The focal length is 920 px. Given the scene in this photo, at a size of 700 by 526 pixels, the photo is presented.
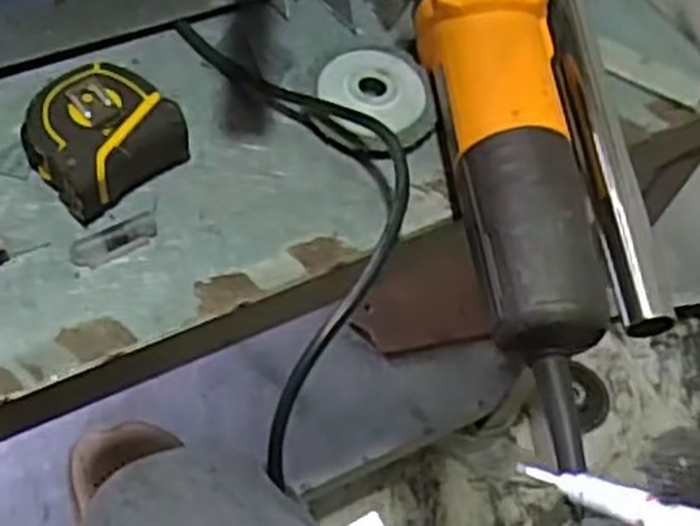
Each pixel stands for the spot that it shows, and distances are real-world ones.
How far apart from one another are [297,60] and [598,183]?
182mm

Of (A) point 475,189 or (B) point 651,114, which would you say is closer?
(A) point 475,189

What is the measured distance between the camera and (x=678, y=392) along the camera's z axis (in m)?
1.088

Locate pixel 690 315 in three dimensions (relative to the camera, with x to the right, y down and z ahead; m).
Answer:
(0.405, 0.062, 1.136)

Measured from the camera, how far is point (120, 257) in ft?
1.479

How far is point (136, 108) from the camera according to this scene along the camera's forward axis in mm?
460

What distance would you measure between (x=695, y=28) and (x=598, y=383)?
581 millimetres

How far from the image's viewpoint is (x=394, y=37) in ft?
1.813

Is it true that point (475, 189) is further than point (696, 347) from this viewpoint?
No

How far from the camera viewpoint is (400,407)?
2.806 ft

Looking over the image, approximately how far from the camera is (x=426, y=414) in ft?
2.777

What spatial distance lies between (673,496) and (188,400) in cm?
63.6

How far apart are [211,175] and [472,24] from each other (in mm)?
155

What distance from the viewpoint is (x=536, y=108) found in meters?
0.461

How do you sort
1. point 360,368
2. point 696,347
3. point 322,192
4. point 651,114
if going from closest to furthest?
point 322,192 → point 651,114 → point 360,368 → point 696,347

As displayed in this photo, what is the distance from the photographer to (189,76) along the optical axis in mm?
515

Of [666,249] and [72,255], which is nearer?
[72,255]

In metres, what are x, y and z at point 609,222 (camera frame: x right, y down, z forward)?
(0.134, -0.021, 0.491)

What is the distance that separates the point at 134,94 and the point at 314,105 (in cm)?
10.0

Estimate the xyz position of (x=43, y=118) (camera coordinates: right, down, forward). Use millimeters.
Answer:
(-153, -72, 449)

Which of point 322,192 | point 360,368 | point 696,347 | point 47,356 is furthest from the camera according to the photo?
point 696,347

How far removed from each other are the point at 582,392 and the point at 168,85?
0.679 m

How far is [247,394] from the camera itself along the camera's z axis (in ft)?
2.804
